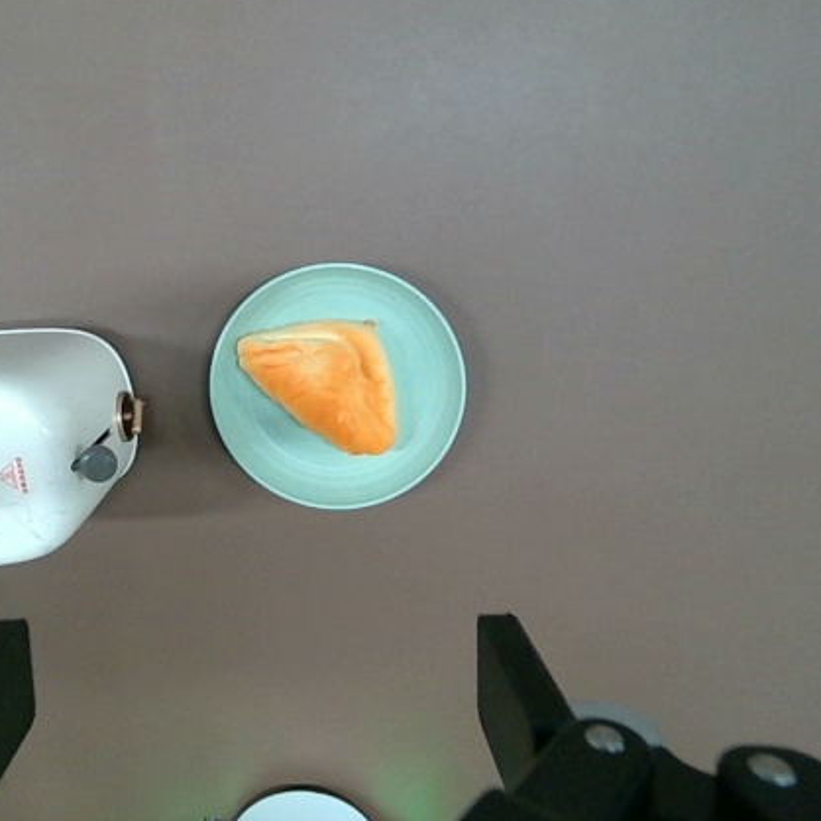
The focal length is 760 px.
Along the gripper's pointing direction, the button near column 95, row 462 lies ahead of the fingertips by 32.0 centimeters.
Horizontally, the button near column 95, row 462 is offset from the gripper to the left.
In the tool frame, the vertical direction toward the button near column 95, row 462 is down.
